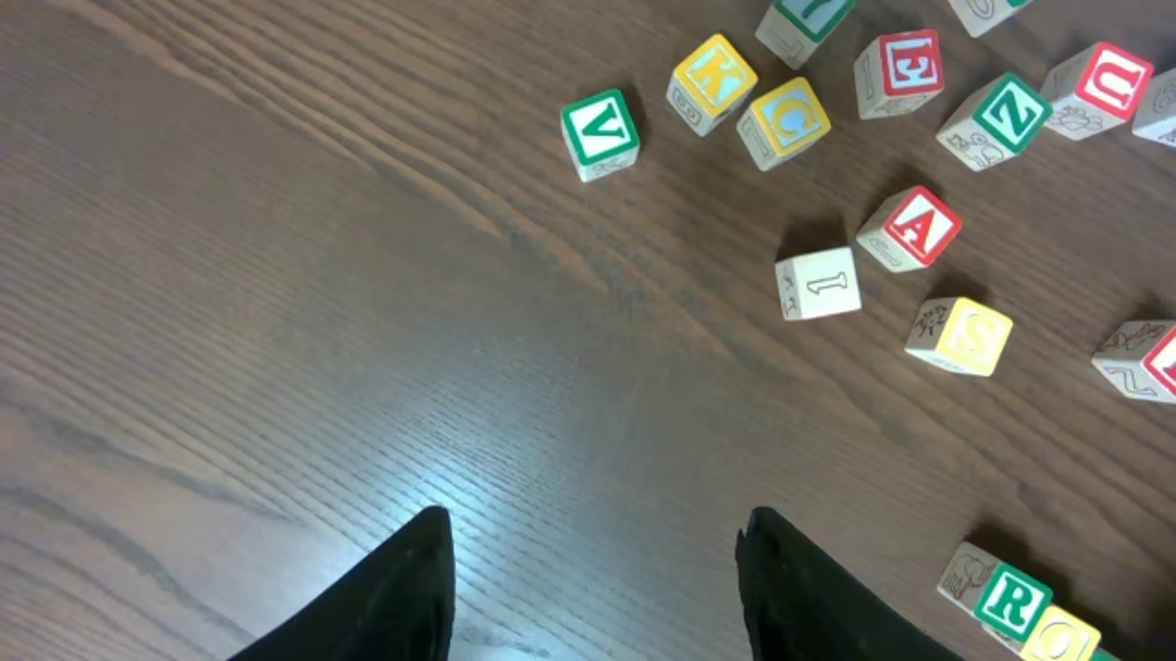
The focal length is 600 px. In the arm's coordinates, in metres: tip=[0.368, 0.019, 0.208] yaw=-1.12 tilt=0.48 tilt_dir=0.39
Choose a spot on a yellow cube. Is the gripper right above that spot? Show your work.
Yellow cube: pixel (1055, 636)
Where the gripper would land: (577, 405)
Gap right in the picture ≈ 0.230 m
Gap up in the picture ≈ -0.106 m
Picture right, in the arm's axes = (cos(yaw), sin(yaw)) = (cos(-1.12), sin(-1.12)) = (0.436, -0.900)
Picture up, in the arm's axes = (-sin(yaw), cos(yaw)) = (0.900, 0.436)
Move = gap right · picture right + gap up · picture up = 0.230 · (0.436, -0.900) + (-0.106) · (0.900, 0.436) = (0.005, -0.253) m
Target = tip + move = (0.368, 0.019) + (0.005, -0.253) = (0.373, -0.234) m
Length of the move = √(0.005² + (-0.253)²) = 0.253 m
Lined up (within 0.02 m)? 0.253 ≥ 0.02, so no
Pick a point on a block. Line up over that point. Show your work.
Block: pixel (712, 81)
Where the gripper would land: (577, 405)
Gap right in the picture ≈ 0.063 m
Gap up in the picture ≈ 0.157 m
Picture right, in the arm's axes = (cos(yaw), sin(yaw)) = (cos(-1.12), sin(-1.12)) = (0.436, -0.900)
Picture up, in the arm's axes = (-sin(yaw), cos(yaw)) = (0.900, 0.436)
Move = gap right · picture right + gap up · picture up = 0.063 · (0.436, -0.900) + 0.157 · (0.900, 0.436) = (0.169, 0.012) m
Target = tip + move = (0.368, 0.019) + (0.169, 0.012) = (0.537, 0.031) m
Length of the move = √(0.169² + 0.012²) = 0.169 m
Lined up already (within 0.02 m)? 0.169 ≥ 0.02, so no
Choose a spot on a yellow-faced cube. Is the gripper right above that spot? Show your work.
Yellow-faced cube: pixel (961, 329)
Where the gripper would land: (577, 405)
Gap right in the picture ≈ 0.183 m
Gap up in the picture ≈ 0.040 m
Picture right, in the arm's axes = (cos(yaw), sin(yaw)) = (cos(-1.12), sin(-1.12)) = (0.436, -0.900)
Picture up, in the arm's axes = (-sin(yaw), cos(yaw)) = (0.900, 0.436)
Move = gap right · picture right + gap up · picture up = 0.183 · (0.436, -0.900) + 0.040 · (0.900, 0.436) = (0.116, -0.147) m
Target = tip + move = (0.368, 0.019) + (0.116, -0.147) = (0.484, -0.128) m
Length of the move = √(0.116² + (-0.147)²) = 0.187 m
Lined up (within 0.02 m)? 0.187 ≥ 0.02, so no
